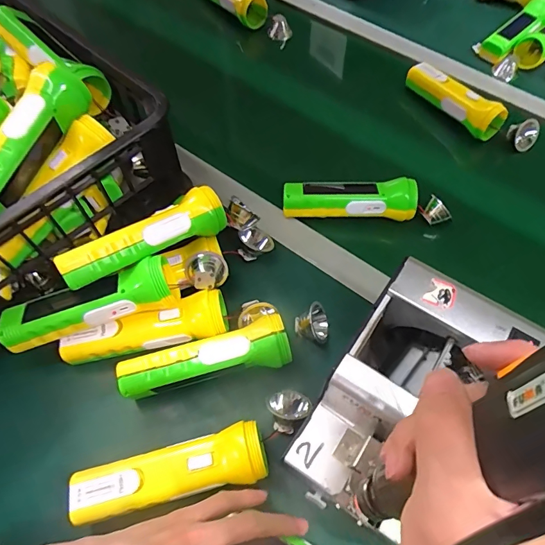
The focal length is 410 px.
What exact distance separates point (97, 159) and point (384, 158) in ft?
1.565

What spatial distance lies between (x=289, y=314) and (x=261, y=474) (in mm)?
162

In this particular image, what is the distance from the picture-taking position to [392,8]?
32.46 inches

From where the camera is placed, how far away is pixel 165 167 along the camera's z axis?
501mm

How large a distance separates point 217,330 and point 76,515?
19.2cm

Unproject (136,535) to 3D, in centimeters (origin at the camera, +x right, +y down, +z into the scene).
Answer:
(-9.8, 19.0, 29.0)

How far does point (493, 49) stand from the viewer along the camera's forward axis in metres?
0.685

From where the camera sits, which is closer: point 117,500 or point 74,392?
point 117,500

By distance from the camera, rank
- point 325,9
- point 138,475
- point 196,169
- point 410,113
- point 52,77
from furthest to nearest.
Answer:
point 325,9 > point 410,113 > point 196,169 > point 52,77 > point 138,475

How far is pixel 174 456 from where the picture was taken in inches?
13.78

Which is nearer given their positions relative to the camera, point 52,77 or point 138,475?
point 138,475

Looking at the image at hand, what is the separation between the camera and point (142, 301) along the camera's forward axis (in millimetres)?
389

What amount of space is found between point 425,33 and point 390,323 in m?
0.773

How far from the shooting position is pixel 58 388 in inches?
16.77

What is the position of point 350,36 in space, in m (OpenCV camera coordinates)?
(0.158, -0.470, 0.826)

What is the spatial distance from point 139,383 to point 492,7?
948mm

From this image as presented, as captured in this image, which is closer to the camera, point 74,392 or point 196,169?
point 74,392

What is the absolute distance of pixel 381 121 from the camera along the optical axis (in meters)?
0.661

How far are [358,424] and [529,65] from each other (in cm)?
68.9

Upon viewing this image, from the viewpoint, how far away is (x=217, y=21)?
89.4cm

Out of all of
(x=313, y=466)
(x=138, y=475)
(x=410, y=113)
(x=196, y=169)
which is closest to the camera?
(x=313, y=466)

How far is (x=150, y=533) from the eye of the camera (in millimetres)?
288

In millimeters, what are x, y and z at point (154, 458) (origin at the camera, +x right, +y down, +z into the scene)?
(-102, 162, 351)
